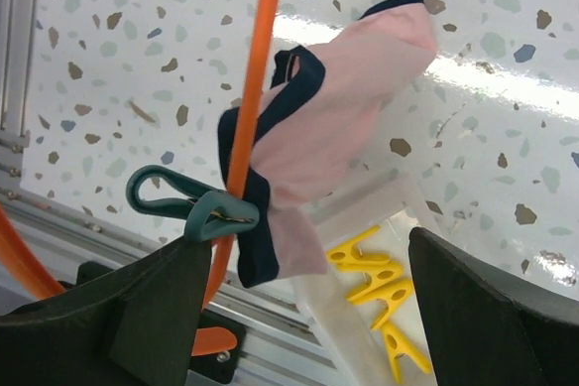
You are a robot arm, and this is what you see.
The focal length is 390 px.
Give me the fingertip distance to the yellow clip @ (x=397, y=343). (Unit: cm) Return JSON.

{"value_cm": 25.2}

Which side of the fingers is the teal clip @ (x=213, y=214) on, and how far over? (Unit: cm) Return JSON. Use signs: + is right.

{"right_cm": -3.4}

